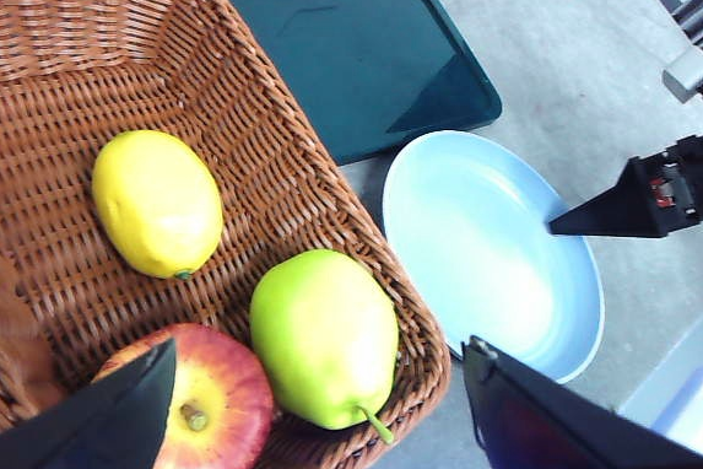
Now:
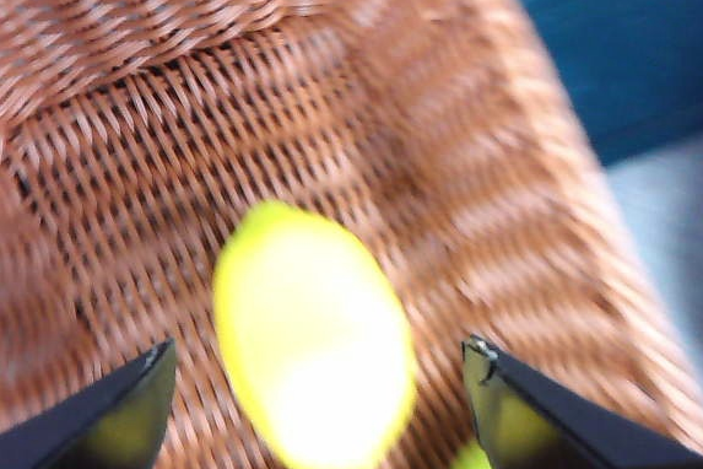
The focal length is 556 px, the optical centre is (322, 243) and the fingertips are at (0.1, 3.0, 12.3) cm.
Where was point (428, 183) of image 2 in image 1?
[226, 154]
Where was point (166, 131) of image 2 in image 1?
[49, 113]
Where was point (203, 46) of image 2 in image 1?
[71, 69]
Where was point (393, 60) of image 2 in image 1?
[196, 87]
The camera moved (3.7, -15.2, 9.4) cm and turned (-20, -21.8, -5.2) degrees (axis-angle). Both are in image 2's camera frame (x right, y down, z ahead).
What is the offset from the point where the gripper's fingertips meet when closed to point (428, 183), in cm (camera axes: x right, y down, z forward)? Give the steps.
In image 1: (226, 154)
Lens distortion: small
Without the rotation = (226, 154) rotated by (20, 21.8, 5.2) degrees = (464, -70)
Parallax in y = -70 - 183 = -253 px
Pixels from centre = -70 - 243 = -313 px
Depth = (focal length × move down - pixels from centre × move ahead) / parallax = (556 × (-15.2) - (-313) × 9.4) / (-253) = (-8451.2 - (-2942.2)) / (-253) = -5509 / (-253) = 21.8 cm
Right of the camera = (x - centre x) × depth / focal length = (428 - 322) × 21.8 / 556 = 4.2 cm
Down from the camera = (y - centre y) × depth / focal length = (183 - 243) × 21.8 / 556 = -2.4 cm
From the fingertips = (right, down, depth) - fingertips = (4.2, -2.4, 21.8) - (0.1, 3.0, 12.3) = (4.1, -5.4, 9.5) cm
Between the fingers? no
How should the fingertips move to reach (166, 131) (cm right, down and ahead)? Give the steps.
In image 1: (49, 113)
Lens distortion: small
Without the rotation = (49, 113) rotated by (20, 21.8, 5.2) degrees = (281, -111)
Parallax in y = -111 - 131 = -242 px
Pixels from centre = -111 - 243 = -354 px
Depth = (focal length × move down - pixels from centre × move ahead) / parallax = (556 × (-15.2) - (-354) × 9.4) / (-242) = (-8451.2 - (-3327.6)) / (-242) = -5123.6 / (-242) = 21.2 cm
Right of the camera = (x - centre x) × depth / focal length = (166 - 322) × 21.2 / 556 = -5.9 cm
Down from the camera = (y - centre y) × depth / focal length = (131 - 243) × 21.2 / 556 = -4.3 cm
From the fingertips = (right, down, depth) - fingertips = (-5.9, -4.3, 21.2) - (0.1, 3.0, 12.3) = (-6.0, -7.3, 8.9) cm
Between the fingers? no
